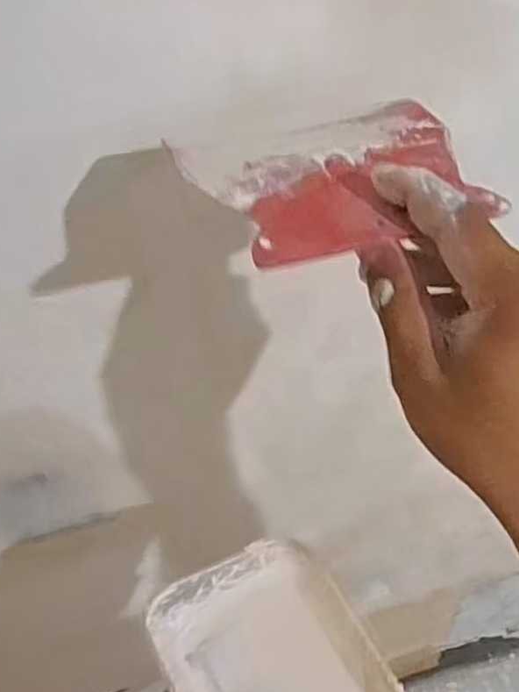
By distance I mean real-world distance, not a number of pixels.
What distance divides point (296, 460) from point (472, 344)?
0.397m

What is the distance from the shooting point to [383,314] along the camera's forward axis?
0.881 feet

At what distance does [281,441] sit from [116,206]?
0.876ft

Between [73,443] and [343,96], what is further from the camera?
[73,443]

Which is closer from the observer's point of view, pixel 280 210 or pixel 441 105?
pixel 280 210

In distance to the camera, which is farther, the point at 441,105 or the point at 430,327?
the point at 441,105

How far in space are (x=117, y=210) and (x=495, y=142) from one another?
216mm

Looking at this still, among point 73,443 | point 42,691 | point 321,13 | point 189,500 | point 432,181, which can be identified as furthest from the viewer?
point 42,691

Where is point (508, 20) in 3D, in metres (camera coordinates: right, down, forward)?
(0.130, -0.168, 0.362)

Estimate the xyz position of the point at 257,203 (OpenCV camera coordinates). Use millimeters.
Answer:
(1, -56, 284)

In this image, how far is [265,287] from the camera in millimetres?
463

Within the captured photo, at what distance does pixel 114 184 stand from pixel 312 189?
0.479ft

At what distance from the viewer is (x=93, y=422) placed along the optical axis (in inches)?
20.75

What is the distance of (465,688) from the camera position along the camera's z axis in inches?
49.00

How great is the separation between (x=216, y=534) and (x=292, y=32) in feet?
1.504

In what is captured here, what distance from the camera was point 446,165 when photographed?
298 mm

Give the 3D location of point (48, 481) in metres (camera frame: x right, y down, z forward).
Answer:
(-0.163, 0.108, 0.560)

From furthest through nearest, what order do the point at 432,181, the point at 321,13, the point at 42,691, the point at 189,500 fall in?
the point at 42,691, the point at 189,500, the point at 321,13, the point at 432,181

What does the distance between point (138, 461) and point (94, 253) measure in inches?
8.24

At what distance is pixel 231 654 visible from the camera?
16.67 inches

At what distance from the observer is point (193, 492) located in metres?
0.622

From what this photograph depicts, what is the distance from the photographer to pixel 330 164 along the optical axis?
11.97 inches

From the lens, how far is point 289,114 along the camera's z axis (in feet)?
1.244
